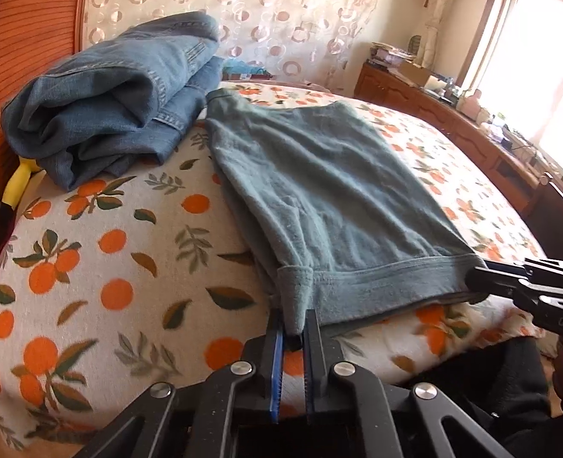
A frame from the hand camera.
**Give me the range from the camera to the spot at (x=216, y=76). Measure in m. Format: JSON**
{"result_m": 0.263}

**Answer this for the image: the spot at (x=359, y=142) closer to the camera than the spot at (x=417, y=135)? Format: JSON**
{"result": true}

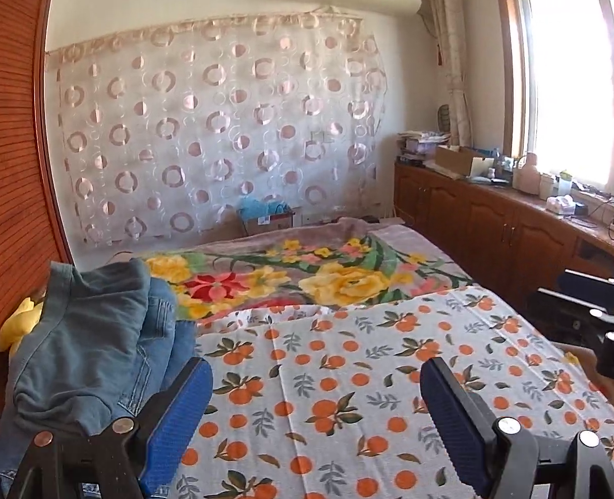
**Give me the range from the camera to the spot at (x=535, y=229). Measure in m. Format: JSON**
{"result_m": 1.062}

**Answer this for the image: the spot at (x=151, y=92) closer to the camera than the spot at (x=233, y=204)? Format: JSON**
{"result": true}

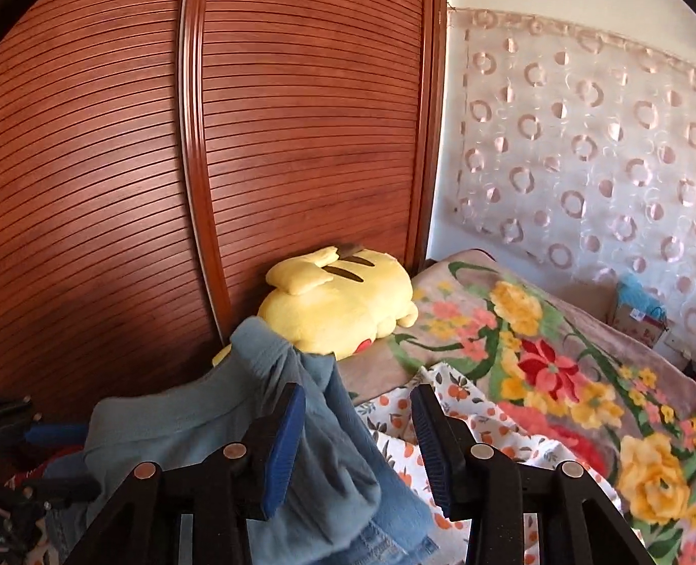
**Give me the range from the camera to the spot at (x=213, y=233). Measure in m. Format: JSON**
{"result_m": 0.561}

**Answer this for the image: the spot at (x=289, y=403) closer to the camera than the spot at (x=403, y=251)? Format: JSON**
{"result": true}

